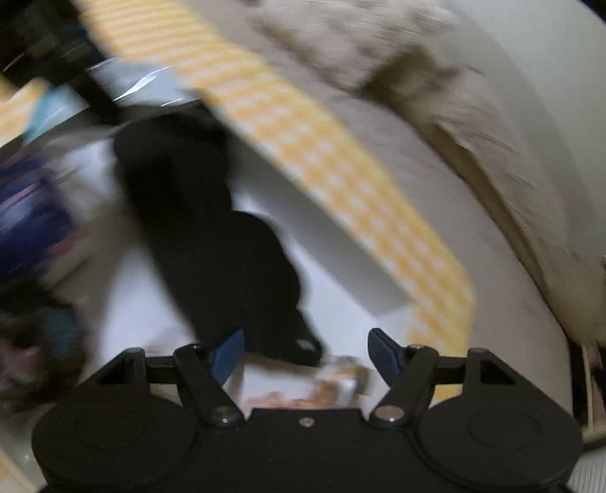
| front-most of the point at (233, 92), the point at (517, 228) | the point at (233, 92) |
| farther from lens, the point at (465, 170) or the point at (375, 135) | the point at (465, 170) |
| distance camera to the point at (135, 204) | 19.6 centimeters |
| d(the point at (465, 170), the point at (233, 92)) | 64.2 centimeters |
